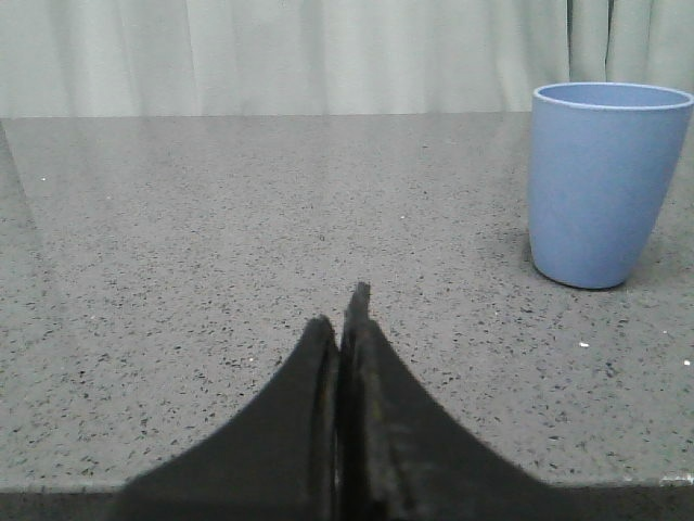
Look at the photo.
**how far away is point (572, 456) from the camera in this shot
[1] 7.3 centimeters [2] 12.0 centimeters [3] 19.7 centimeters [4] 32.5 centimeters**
[3] 19.7 centimeters

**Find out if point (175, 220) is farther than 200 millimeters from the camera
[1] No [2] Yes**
[2] Yes

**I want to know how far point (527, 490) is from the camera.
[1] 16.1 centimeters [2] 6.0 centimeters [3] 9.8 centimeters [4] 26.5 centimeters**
[2] 6.0 centimeters

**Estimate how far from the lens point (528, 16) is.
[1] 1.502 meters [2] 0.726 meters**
[2] 0.726 meters

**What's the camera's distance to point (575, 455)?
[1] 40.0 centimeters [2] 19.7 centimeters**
[2] 19.7 centimeters

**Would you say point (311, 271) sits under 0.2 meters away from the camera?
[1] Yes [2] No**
[2] No

